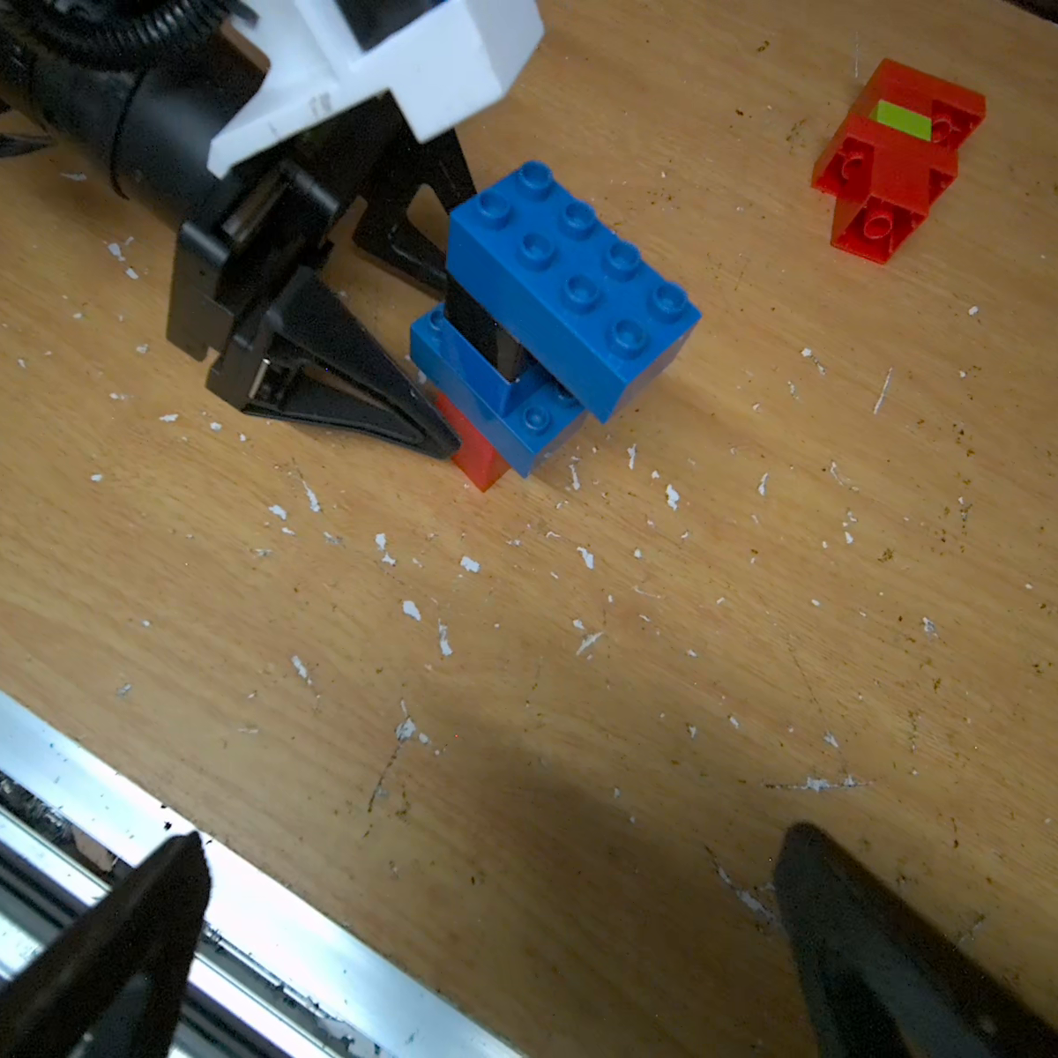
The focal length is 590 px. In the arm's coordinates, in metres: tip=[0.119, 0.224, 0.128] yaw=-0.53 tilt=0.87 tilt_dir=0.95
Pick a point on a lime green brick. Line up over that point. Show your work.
Lime green brick: pixel (902, 119)
Where the gripper would land: (440, 827)
Gap right in the picture ≈ 0.240 m
Gap up in the picture ≈ 0.332 m
Picture right, in the arm's axes = (cos(yaw), sin(yaw)) = (cos(-0.53), sin(-0.53)) = (0.863, -0.506)
Picture up, in the arm's axes = (-sin(yaw), cos(yaw)) = (0.506, 0.863)
Move = gap right × picture right + gap up × picture up = 0.240 × (0.863, -0.506) + 0.332 × (0.506, 0.863) = (0.375, 0.165) m
Target = tip + move = (0.119, 0.224) + (0.375, 0.165) = (0.494, 0.389) m
Length of the move = √(0.375² + 0.165²) = 0.410 m
Lined up already (within 0.02 m)? 0.410 ≥ 0.02, so no
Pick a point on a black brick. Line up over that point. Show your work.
Black brick: pixel (480, 335)
Where the gripper would land: (440, 827)
Gap right in the picture ≈ 0.004 m
Gap up in the picture ≈ 0.133 m
Picture right, in the arm's axes = (cos(yaw), sin(yaw)) = (cos(-0.53), sin(-0.53)) = (0.863, -0.506)
Picture up, in the arm's axes = (-sin(yaw), cos(yaw)) = (0.506, 0.863)
Move = gap right × picture right + gap up × picture up = 0.004 × (0.863, -0.506) + 0.133 × (0.506, 0.863) = (0.071, 0.113) m
Target = tip + move = (0.119, 0.224) + (0.071, 0.113) = (0.190, 0.337) m
Length of the move = √(0.071² + 0.113²) = 0.133 m
Lined up already (within 0.02 m)? 0.133 ≥ 0.02, so no
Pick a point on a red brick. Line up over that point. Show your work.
Red brick: pixel (473, 461)
Where the gripper would land: (440, 827)
Gap right in the picture ≈ 0.008 m
Gap up in the picture ≈ 0.126 m
Picture right, in the arm's axes = (cos(yaw), sin(yaw)) = (cos(-0.53), sin(-0.53)) = (0.863, -0.506)
Picture up, in the arm's axes = (-sin(yaw), cos(yaw)) = (0.506, 0.863)
Move = gap right × picture right + gap up × picture up = 0.008 × (0.863, -0.506) + 0.126 × (0.506, 0.863) = (0.071, 0.105) m
Target = tip + move = (0.119, 0.224) + (0.071, 0.105) = (0.190, 0.329) m
Length of the move = √(0.071² + 0.105²) = 0.127 m
Lined up already (within 0.02 m)? 0.127 ≥ 0.02, so no
